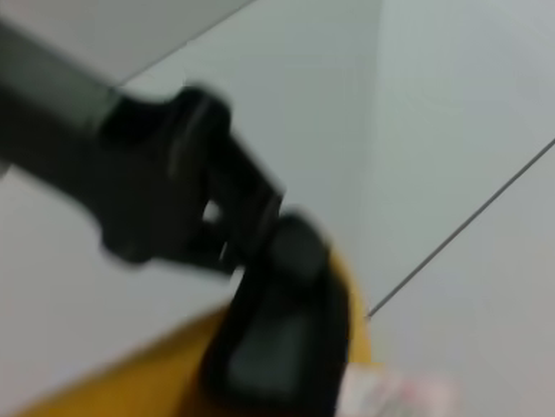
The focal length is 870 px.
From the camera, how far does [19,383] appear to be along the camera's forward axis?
0.631 m

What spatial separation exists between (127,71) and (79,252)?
8.03 inches

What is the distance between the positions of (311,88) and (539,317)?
30.8 cm

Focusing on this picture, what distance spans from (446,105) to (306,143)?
0.124 m

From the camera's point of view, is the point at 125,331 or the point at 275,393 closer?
the point at 275,393

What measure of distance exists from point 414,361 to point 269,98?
30.6 cm

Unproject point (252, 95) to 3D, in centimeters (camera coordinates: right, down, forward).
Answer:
(-2.3, -10.3, 79.2)

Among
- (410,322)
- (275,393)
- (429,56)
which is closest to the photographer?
(275,393)

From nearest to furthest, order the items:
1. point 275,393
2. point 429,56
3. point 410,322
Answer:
point 275,393
point 410,322
point 429,56

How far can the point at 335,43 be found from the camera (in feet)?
2.721

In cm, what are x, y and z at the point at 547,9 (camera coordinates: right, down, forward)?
(25.4, -18.8, 81.2)

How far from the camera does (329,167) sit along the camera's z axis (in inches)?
27.91

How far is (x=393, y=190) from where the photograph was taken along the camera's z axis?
2.228 feet

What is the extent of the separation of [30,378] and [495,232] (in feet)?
1.145

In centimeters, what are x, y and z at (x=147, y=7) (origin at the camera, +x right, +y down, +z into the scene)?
(-12.1, -18.7, 80.4)

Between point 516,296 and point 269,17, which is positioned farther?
point 269,17

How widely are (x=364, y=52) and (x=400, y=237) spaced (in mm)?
239

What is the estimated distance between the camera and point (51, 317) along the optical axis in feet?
2.190

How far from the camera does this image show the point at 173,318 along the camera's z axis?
0.650 metres

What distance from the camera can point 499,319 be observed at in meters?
0.586

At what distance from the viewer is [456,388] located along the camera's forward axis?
0.555m

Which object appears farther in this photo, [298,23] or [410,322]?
[298,23]

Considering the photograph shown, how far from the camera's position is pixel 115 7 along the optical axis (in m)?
0.780
